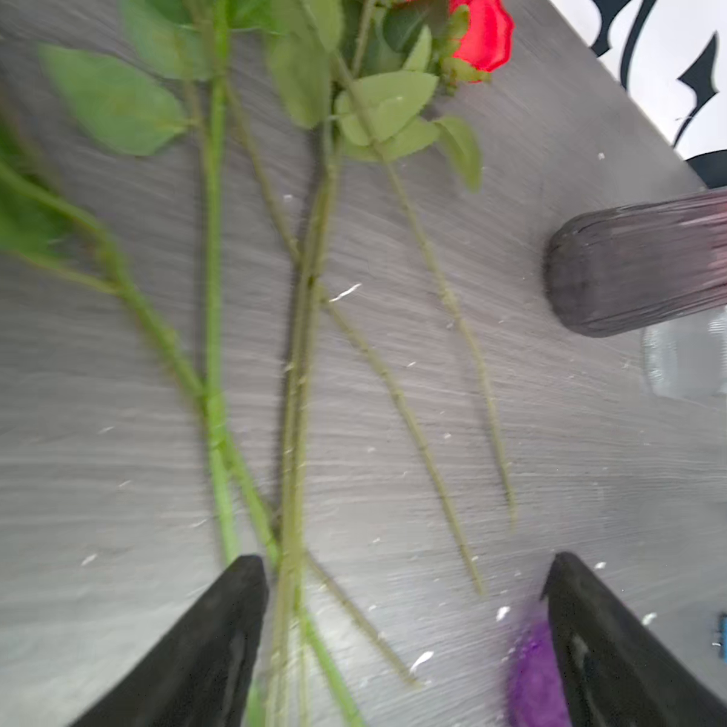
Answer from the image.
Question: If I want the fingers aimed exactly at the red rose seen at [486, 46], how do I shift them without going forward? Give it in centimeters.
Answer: 5.5 right and 13.2 up

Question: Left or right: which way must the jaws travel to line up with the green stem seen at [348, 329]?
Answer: left

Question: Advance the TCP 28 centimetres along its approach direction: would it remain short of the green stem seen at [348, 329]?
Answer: No.

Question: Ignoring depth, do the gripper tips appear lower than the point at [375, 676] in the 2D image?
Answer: No.

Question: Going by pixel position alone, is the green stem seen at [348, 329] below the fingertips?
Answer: No.

